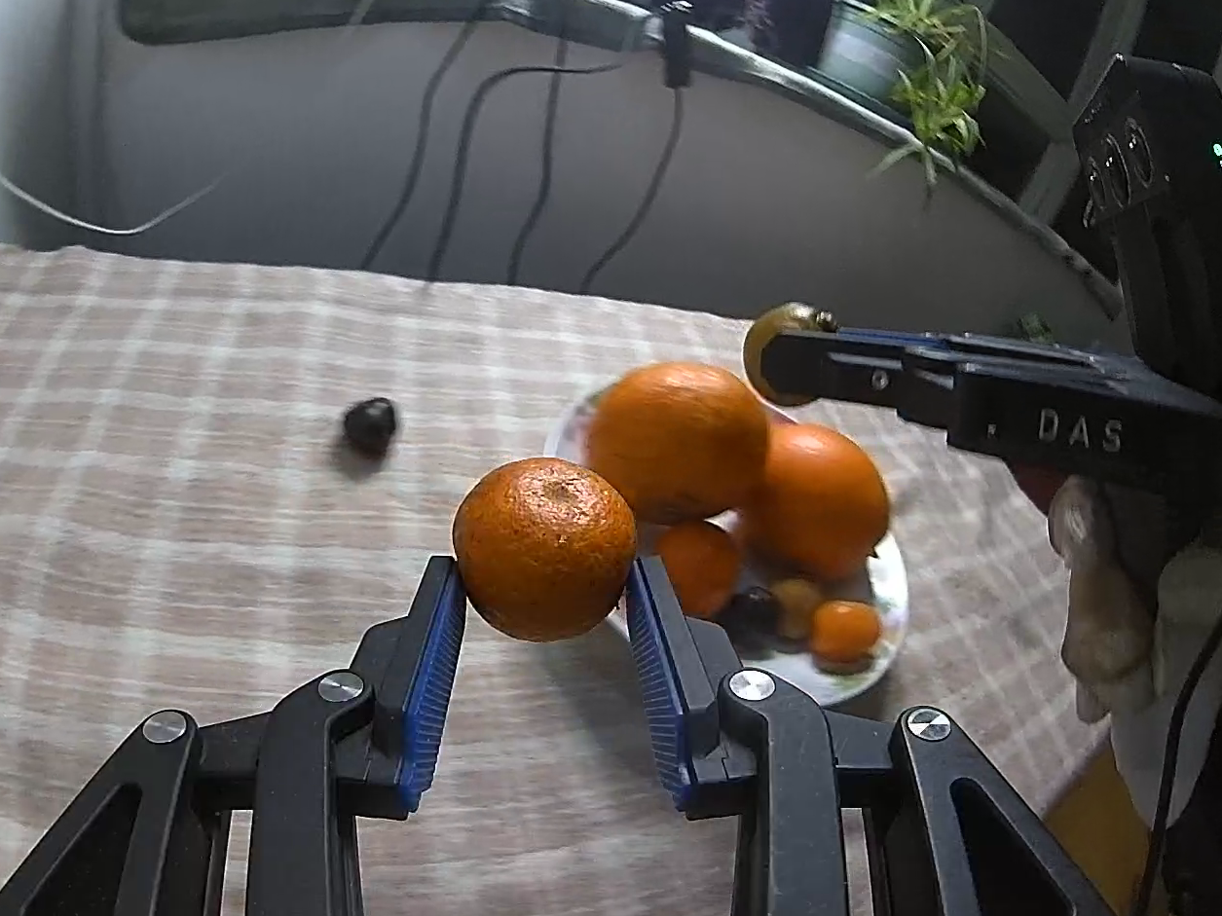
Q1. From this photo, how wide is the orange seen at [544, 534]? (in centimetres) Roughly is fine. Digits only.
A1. 4

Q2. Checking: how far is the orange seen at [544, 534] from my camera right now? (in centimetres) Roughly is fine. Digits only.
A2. 11

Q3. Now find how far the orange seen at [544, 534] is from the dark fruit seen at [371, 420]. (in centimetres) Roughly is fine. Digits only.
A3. 15

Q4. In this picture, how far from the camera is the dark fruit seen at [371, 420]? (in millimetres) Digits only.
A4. 243

